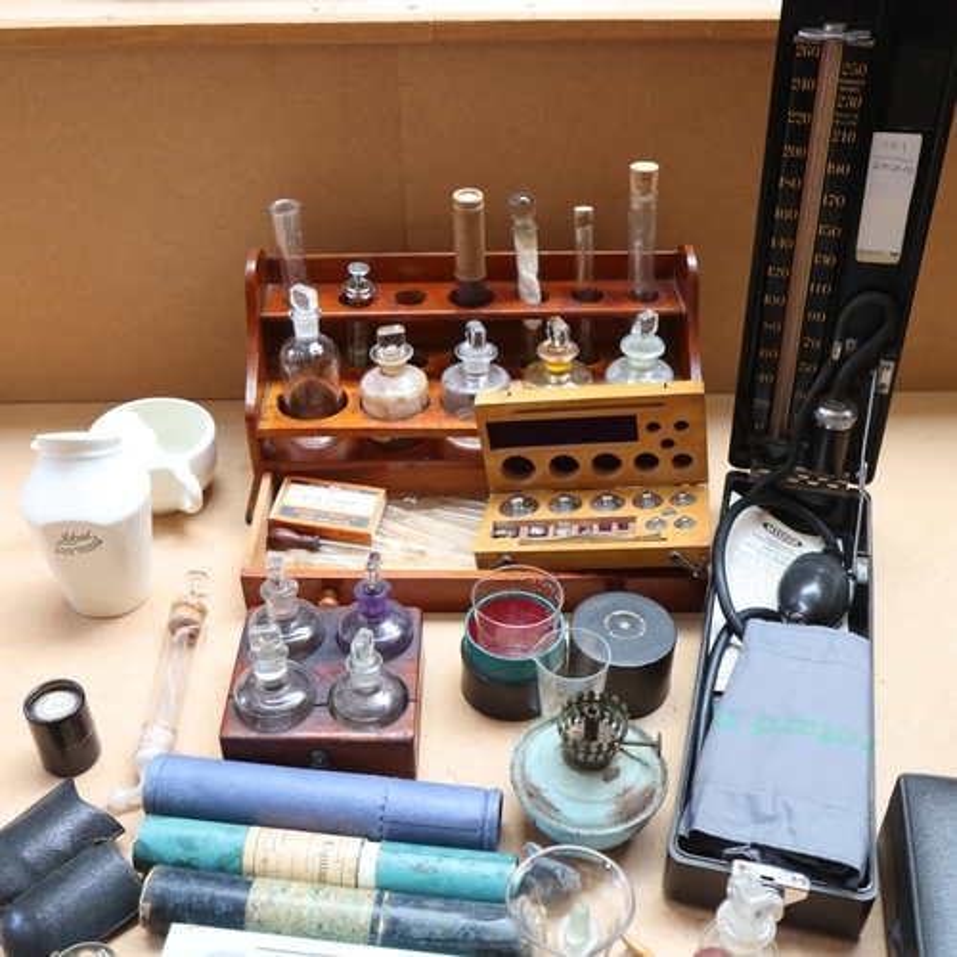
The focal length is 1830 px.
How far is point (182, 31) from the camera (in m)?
1.269
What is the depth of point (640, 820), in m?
1.053
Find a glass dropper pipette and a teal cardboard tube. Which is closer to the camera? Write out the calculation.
Glass dropper pipette: at (167, 686), depth ≈ 118.1 cm
Teal cardboard tube: at (322, 858), depth ≈ 105.2 cm
Compare the depths: 105.2 < 118.1
Answer: teal cardboard tube
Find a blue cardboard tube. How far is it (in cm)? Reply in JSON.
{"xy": [324, 801], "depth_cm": 107.4}
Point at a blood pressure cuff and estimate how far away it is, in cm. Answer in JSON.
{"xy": [791, 756], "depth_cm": 105.3}
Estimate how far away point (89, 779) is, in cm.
112.3
